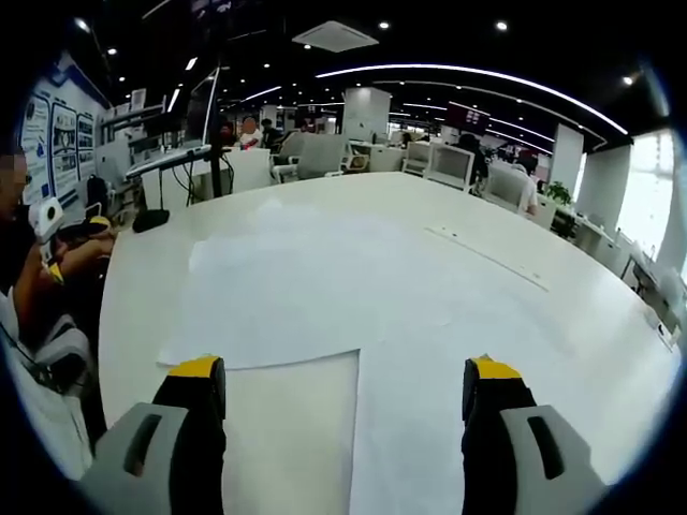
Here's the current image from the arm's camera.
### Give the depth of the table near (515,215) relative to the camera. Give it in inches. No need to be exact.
28 in

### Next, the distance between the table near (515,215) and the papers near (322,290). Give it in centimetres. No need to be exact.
87 cm

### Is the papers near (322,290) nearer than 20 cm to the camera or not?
nope

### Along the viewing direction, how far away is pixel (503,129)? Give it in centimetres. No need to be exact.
414 cm

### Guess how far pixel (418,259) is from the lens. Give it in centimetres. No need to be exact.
33 cm

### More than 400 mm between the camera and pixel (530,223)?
yep

